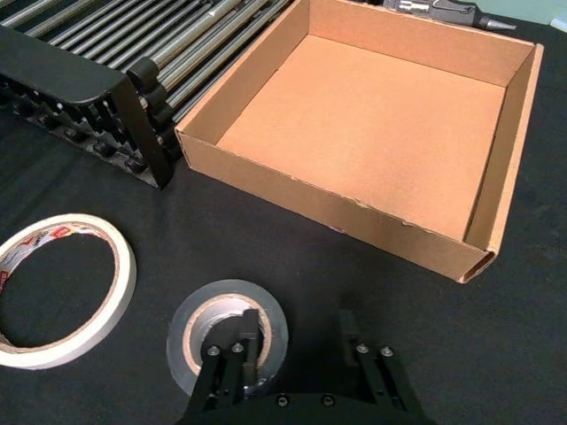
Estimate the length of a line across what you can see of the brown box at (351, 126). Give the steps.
Physical size ≈ 20.2 cm
Edge pixels: (208, 92), (518, 167)
Size in the image = sqrt((518 - 208)^2 + (167 - 92)^2) = 319 px
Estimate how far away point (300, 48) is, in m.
0.34
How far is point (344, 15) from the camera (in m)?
0.32
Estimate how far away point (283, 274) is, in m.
0.21
